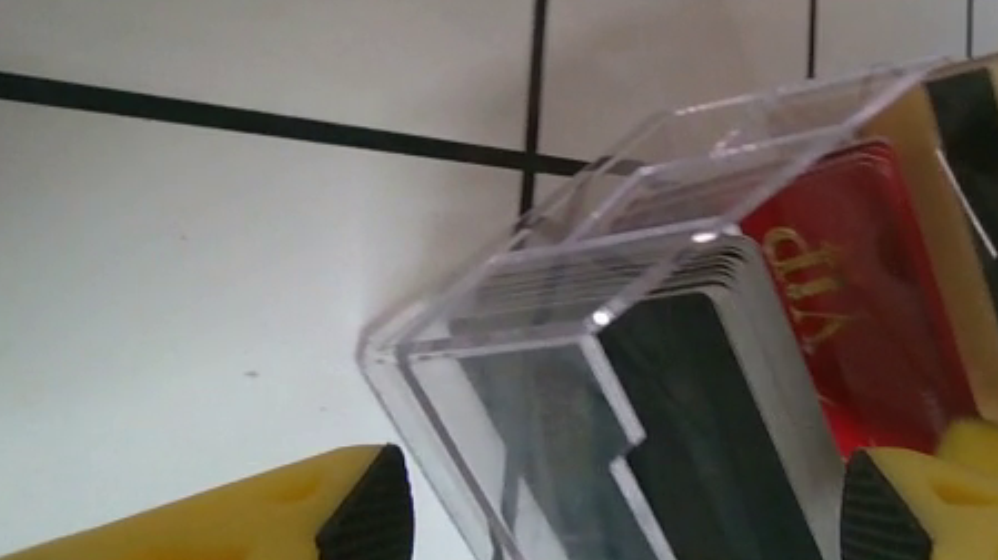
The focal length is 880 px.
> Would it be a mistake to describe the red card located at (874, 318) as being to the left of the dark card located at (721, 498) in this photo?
yes
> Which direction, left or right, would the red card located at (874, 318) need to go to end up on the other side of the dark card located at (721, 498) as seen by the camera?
left
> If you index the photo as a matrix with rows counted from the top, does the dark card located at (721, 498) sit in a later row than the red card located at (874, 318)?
yes
